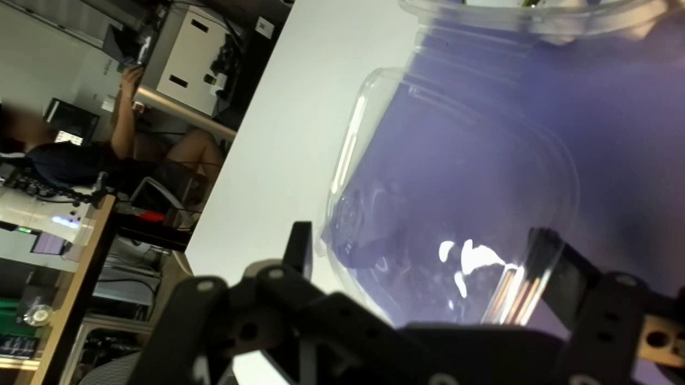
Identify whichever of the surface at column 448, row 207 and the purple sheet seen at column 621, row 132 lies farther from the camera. surface at column 448, row 207
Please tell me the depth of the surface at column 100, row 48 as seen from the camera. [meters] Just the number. 4.014
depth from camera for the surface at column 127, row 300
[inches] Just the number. 138.4
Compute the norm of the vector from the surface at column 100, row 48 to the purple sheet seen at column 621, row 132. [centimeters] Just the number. 481.6
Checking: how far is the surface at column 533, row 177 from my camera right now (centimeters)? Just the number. 19.5
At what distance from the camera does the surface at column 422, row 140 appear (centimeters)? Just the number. 27.1
